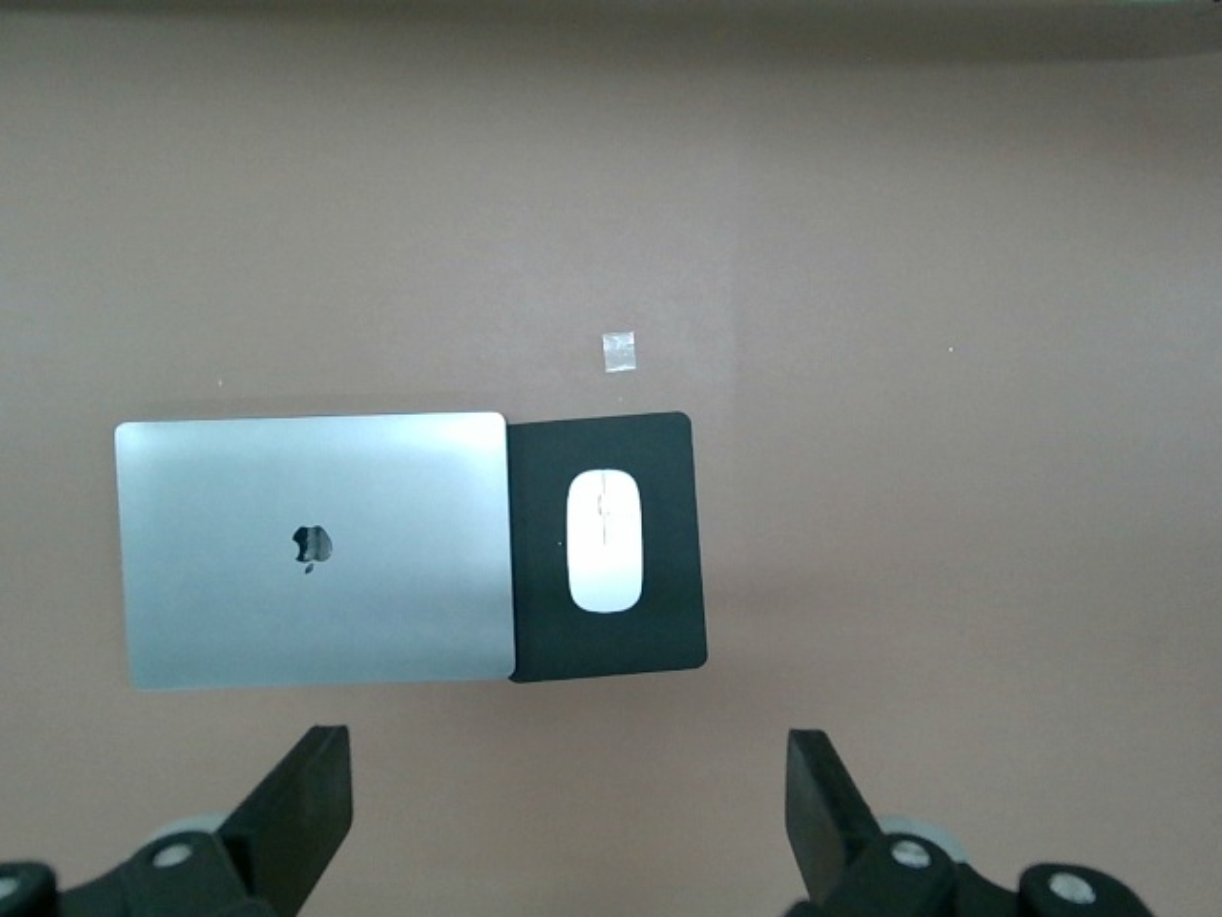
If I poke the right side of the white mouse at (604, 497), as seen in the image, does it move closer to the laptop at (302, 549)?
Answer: yes
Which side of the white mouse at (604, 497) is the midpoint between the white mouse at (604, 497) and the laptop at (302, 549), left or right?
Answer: left
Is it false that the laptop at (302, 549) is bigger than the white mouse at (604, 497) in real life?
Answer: no
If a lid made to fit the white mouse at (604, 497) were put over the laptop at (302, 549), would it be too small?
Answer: yes
